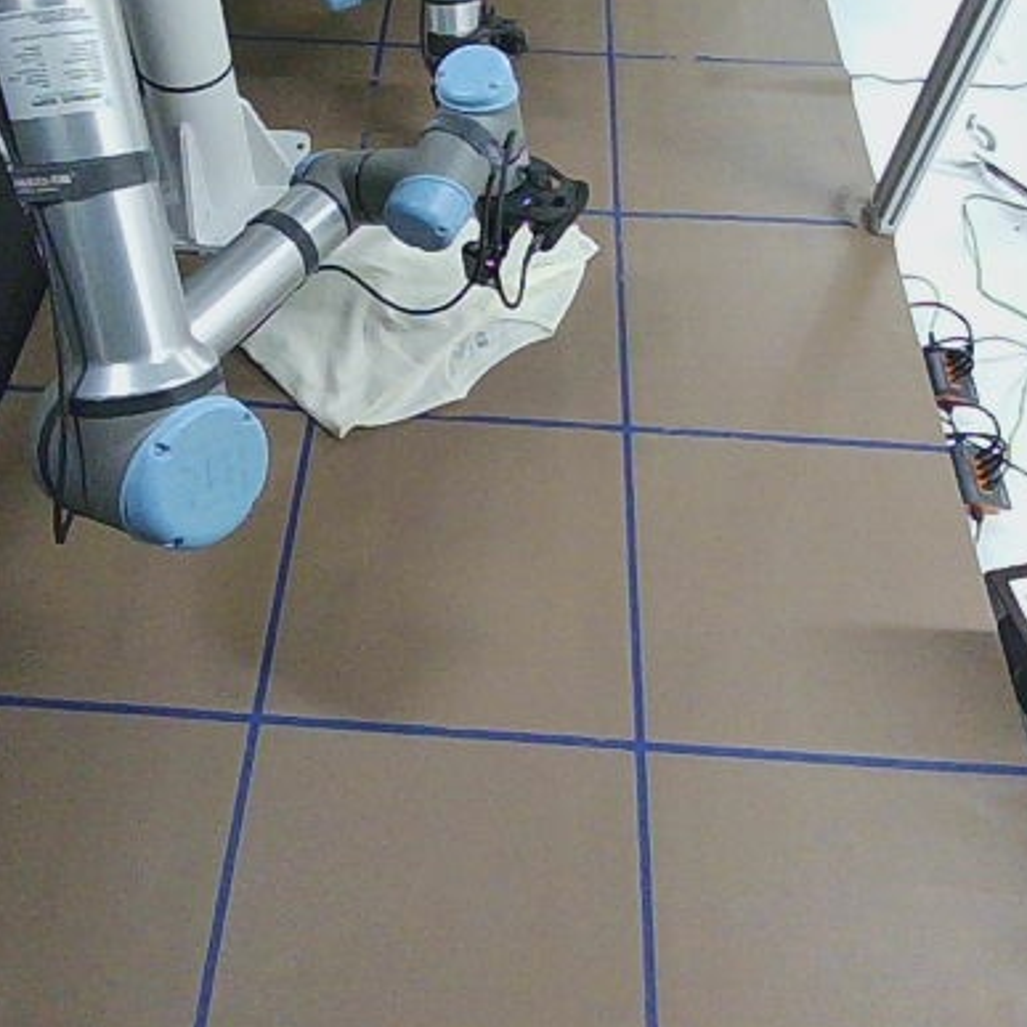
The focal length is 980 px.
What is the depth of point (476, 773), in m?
0.987
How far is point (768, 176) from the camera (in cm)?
151.0
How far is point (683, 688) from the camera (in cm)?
103.7
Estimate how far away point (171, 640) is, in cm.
106.7
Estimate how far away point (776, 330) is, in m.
1.330
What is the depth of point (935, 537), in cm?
114.5
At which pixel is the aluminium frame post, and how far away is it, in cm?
(983, 27), 115.9 cm
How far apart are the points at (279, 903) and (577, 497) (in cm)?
54.7
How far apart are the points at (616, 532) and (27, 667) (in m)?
0.670
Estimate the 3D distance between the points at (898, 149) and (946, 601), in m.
0.631
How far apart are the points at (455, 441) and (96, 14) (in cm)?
70.6
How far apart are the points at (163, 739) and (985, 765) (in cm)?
83.5
